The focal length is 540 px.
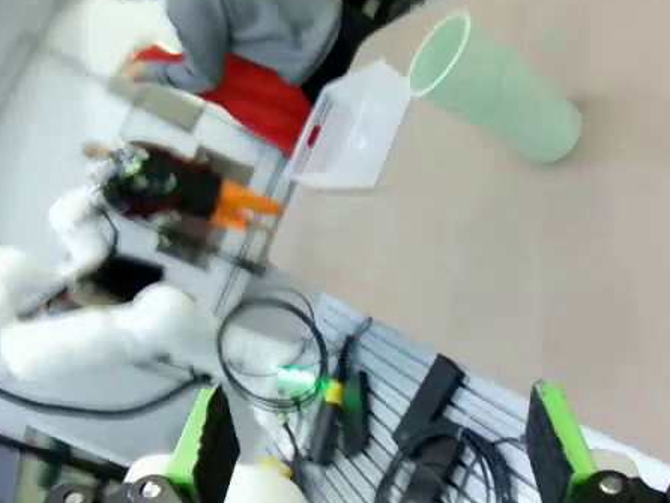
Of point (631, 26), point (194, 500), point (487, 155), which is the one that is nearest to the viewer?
point (194, 500)

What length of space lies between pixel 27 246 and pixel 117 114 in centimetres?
125.6

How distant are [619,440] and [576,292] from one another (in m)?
0.135

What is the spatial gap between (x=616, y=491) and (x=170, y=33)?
4.558 meters

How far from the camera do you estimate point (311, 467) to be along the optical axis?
3.166ft

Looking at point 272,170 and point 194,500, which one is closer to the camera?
point 194,500

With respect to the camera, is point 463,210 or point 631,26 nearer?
point 631,26

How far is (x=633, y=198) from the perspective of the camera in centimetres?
39.6

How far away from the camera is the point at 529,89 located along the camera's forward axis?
441 millimetres

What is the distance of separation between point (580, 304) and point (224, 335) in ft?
2.391

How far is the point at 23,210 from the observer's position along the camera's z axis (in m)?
3.770

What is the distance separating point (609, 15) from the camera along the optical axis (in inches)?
19.41

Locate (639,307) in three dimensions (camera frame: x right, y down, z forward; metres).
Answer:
(0.223, 0.042, 0.356)

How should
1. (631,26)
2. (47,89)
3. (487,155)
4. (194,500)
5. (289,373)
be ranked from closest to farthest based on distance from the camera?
(194,500), (631,26), (487,155), (289,373), (47,89)

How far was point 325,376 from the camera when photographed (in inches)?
40.28

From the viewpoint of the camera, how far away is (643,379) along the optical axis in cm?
33.0

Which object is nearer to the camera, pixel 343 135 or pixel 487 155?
pixel 487 155

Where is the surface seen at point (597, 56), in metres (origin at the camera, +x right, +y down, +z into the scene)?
(0.268, -0.203, 0.492)

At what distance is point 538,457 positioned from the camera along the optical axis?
120mm

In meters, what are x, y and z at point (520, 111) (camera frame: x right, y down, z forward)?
(0.161, -0.122, 0.446)

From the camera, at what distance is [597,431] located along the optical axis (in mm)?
351

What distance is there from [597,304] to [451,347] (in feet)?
0.589

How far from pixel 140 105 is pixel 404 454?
394.5 centimetres
